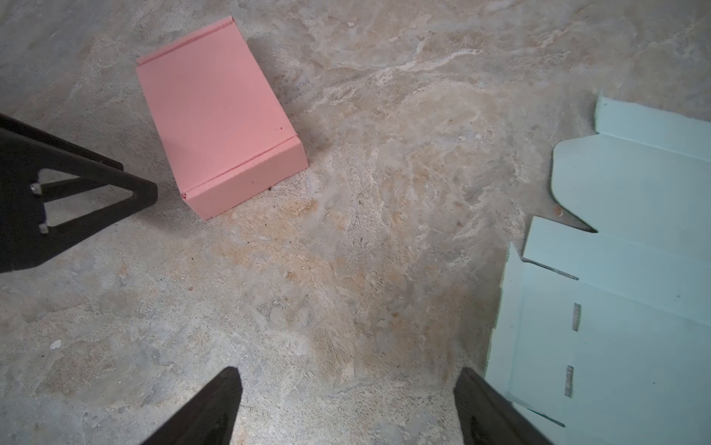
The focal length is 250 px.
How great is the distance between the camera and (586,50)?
0.266 meters

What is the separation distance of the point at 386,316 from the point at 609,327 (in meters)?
0.170

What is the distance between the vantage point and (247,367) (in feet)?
0.653

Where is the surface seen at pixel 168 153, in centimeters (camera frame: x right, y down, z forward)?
(-14.4, -6.7, 20.7)

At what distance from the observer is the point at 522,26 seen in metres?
0.280

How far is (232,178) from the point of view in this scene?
204 mm

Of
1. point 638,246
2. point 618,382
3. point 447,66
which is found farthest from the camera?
point 447,66

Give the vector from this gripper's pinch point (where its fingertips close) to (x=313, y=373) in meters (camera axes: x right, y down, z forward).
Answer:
(-0.021, 0.047, 0.101)

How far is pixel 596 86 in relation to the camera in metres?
0.253

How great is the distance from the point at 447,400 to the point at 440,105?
25.3cm

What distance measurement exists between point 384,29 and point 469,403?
0.347 meters

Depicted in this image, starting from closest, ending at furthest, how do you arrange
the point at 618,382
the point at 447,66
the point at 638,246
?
the point at 618,382
the point at 638,246
the point at 447,66

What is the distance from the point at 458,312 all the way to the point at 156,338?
0.819 ft

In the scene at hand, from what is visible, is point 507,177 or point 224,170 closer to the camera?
point 224,170

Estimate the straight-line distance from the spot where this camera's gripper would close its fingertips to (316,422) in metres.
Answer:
0.121

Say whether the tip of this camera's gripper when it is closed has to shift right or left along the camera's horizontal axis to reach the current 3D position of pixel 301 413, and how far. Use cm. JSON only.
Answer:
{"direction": "left", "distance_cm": 3.0}

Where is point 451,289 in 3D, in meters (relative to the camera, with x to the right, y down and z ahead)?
(0.091, 0.039, 0.207)

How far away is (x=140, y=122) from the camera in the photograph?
270 millimetres

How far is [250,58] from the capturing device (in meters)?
0.232

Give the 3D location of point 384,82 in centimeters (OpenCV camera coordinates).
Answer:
(4.6, -15.8, 26.9)

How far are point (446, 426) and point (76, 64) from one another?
0.521 m

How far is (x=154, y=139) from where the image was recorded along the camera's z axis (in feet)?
0.862

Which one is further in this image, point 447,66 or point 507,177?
point 447,66

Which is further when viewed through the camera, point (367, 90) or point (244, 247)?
point (367, 90)

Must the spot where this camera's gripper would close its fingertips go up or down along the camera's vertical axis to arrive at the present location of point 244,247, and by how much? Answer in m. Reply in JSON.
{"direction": "up", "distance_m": 0.043}

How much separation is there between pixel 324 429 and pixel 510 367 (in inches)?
5.69

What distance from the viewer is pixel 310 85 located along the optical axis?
0.273m
